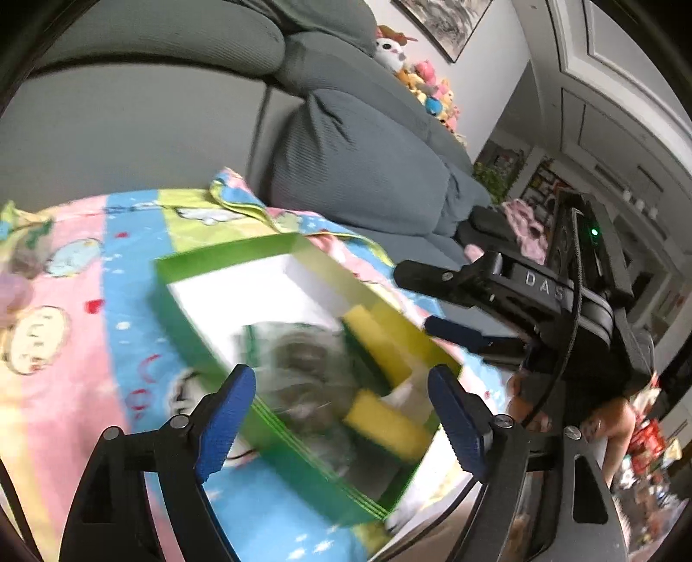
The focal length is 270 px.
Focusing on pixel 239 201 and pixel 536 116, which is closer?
pixel 239 201

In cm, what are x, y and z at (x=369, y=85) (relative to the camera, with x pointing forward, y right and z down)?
(62.5, 7.9, -63.8)

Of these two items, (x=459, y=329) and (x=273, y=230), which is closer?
(x=459, y=329)

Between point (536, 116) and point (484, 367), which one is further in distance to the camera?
point (536, 116)

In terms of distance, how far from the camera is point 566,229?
0.134m

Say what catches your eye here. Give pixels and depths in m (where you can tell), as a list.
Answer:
- bagged scrubber [299, 372]: 0.217 m
- blanket [87, 346]
- green box [225, 255]: 0.274 m

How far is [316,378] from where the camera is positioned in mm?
223

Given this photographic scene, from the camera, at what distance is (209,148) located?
496 millimetres

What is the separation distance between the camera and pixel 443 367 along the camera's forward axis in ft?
0.350

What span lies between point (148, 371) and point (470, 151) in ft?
7.154

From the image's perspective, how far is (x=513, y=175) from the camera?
3.414 metres

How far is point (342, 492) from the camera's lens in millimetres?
127

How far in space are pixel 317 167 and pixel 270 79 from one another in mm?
305

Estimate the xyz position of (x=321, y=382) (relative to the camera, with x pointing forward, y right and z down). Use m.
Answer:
(0.225, -0.019, 0.076)

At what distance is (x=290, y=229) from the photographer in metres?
0.541

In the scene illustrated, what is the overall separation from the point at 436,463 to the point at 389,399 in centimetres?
10.4

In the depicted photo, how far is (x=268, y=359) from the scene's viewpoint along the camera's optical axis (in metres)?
0.226

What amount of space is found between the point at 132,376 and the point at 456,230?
1.396m
